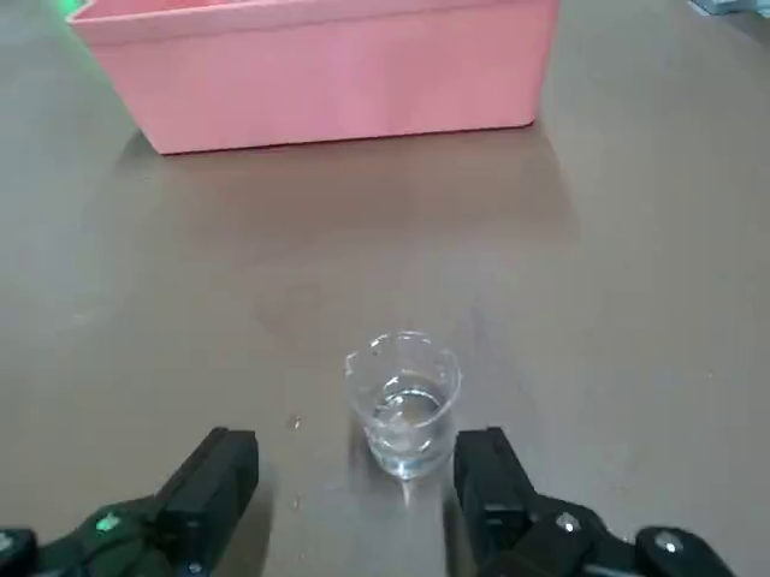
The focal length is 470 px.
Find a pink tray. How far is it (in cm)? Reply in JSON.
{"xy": [313, 60], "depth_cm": 30.6}
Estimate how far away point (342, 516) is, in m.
0.17
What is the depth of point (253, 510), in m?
0.18
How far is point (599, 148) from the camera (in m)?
0.32
